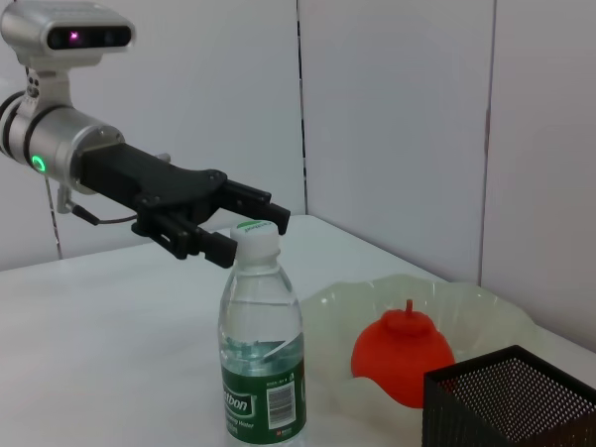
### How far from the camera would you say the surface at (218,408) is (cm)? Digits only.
50.7

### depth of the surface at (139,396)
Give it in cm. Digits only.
53.0

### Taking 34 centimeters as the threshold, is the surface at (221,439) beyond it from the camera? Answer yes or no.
Yes.

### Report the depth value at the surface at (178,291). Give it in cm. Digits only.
74.7

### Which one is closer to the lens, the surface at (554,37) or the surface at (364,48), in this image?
surface at (554,37)

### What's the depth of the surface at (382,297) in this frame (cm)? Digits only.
60.2

